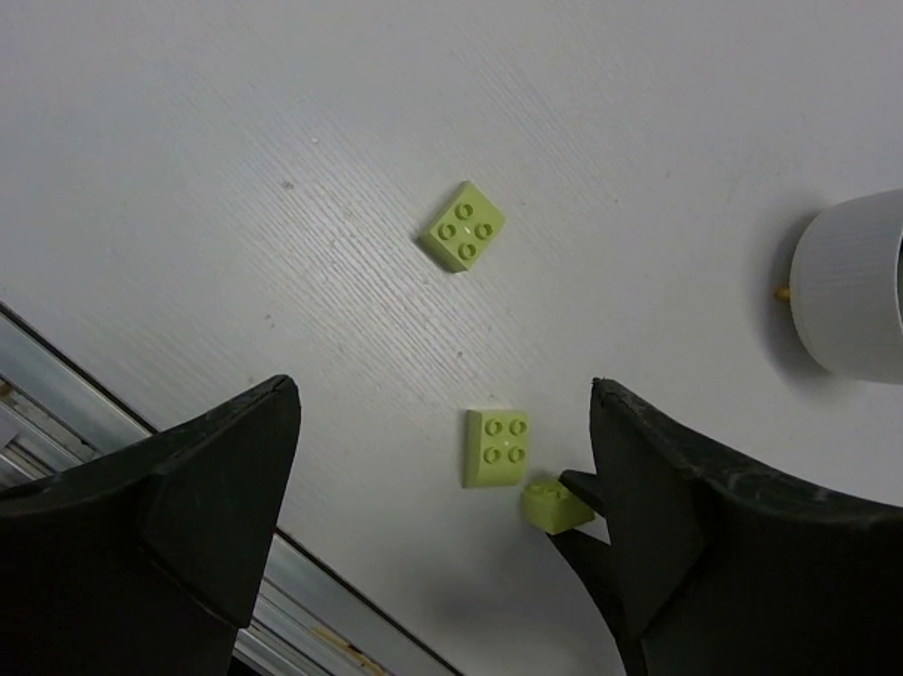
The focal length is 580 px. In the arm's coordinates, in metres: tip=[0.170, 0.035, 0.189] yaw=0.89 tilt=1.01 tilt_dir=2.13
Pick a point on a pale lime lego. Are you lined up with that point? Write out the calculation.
Pale lime lego: at (498, 435)
Where the gripper would land, going straight down: (301, 369)
Offset right in the picture: about 0.109 m
Offset up in the picture: about -0.039 m
Picture right, in the arm's axes = (cos(yaw), sin(yaw)) = (cos(0.89), sin(0.89)) = (0.629, 0.777)
Picture up, in the arm's axes = (-sin(yaw), cos(yaw)) = (-0.777, 0.629)
Move = offset right * picture right + offset up * picture up = 0.109 * (0.629, 0.777) + (-0.039) * (-0.777, 0.629) = (0.099, 0.060) m
Target = tip + move = (0.170, 0.035) + (0.099, 0.060) = (0.269, 0.095) m
Distance to move = sqrt(0.099^2 + 0.060^2) = 0.116 m
Lined up (within 0.02 m)? 0.116 >= 0.02, so no
